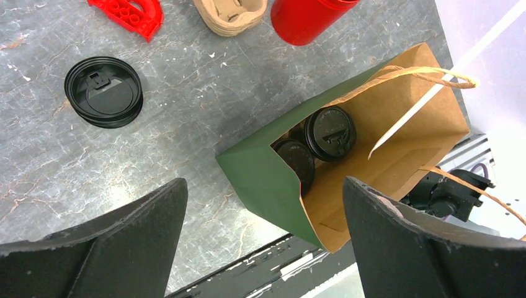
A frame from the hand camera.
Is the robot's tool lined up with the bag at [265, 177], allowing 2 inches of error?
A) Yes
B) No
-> B
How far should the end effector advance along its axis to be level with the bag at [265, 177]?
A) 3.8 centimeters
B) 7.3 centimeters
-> B
